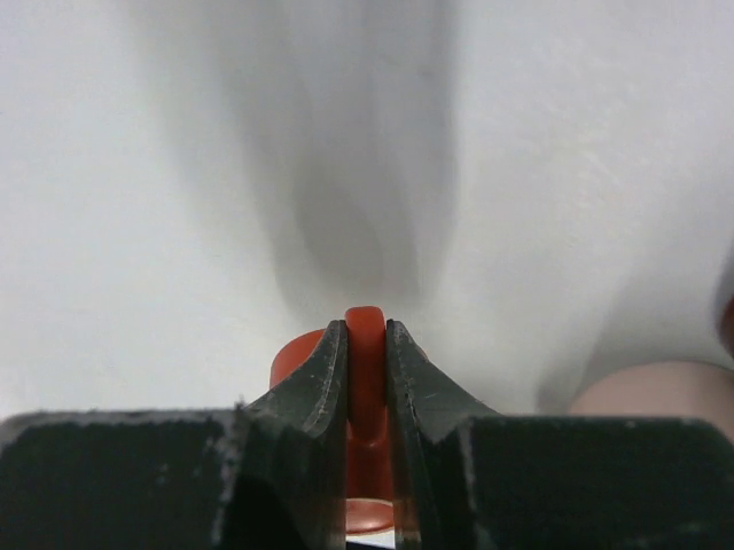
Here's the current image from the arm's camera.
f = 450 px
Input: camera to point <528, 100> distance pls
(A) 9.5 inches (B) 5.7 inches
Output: (B) 5.7 inches
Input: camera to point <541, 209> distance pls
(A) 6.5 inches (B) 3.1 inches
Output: (A) 6.5 inches
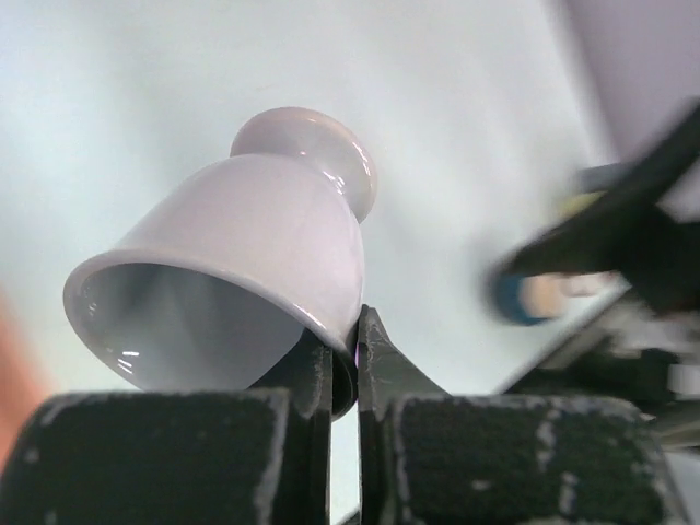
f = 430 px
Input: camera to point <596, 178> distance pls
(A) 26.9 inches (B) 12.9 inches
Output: (A) 26.9 inches
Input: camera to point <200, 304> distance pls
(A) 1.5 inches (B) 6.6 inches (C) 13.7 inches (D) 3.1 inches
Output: (B) 6.6 inches
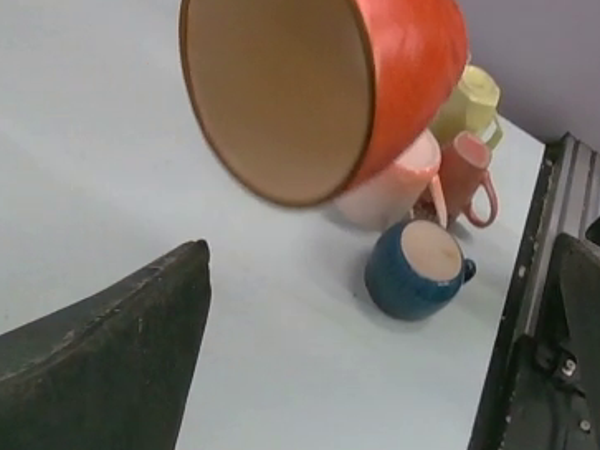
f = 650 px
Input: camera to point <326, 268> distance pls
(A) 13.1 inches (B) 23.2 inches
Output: (B) 23.2 inches
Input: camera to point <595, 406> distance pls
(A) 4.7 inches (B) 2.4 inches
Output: (A) 4.7 inches
